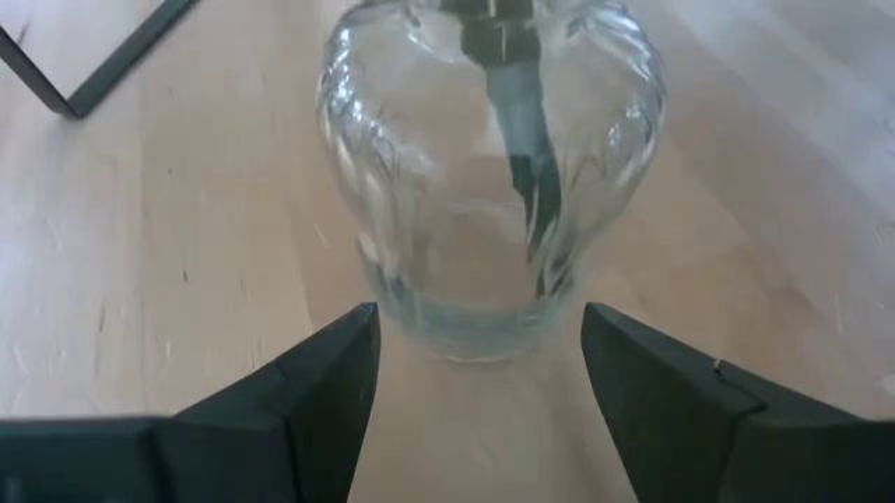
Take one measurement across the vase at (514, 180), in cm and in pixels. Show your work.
True size ≈ 10.4 cm
Edges: (337, 180), (639, 180)
Apparent size = 639 - 337 = 302 px
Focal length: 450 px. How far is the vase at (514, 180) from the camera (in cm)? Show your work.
Distance from the camera = focal length × true size / apparent size = 450 × 10.4 / 302 = 15.5 cm
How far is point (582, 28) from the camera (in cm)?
18.0
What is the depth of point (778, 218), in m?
0.150
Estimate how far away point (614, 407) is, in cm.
9.2
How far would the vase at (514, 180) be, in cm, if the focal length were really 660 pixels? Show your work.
Distance from the camera = focal length × true size / apparent size = 660 × 10.4 / 302 = 22.7 cm
